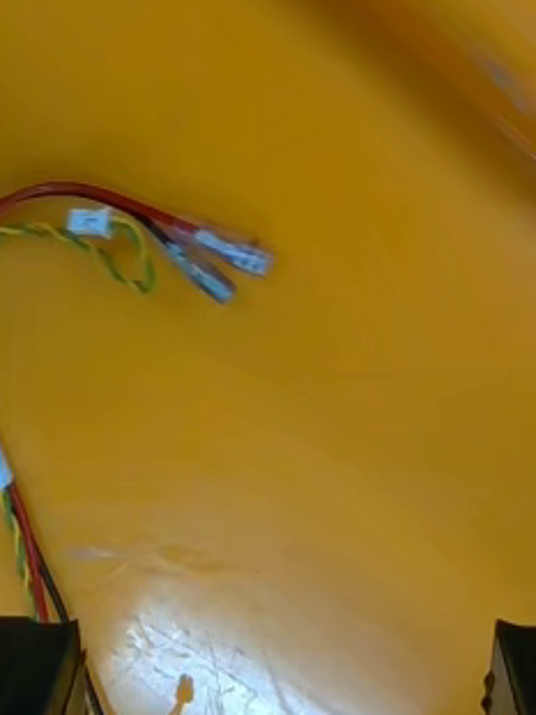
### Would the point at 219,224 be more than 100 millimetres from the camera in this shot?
yes

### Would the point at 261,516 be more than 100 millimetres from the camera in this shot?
yes

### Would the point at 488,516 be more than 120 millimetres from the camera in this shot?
yes

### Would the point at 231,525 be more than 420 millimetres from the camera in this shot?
no

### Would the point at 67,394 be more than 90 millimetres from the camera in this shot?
yes

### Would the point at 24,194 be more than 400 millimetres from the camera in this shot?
no

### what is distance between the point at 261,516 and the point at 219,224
approx. 71 millimetres

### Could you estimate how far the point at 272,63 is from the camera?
approx. 175 millimetres

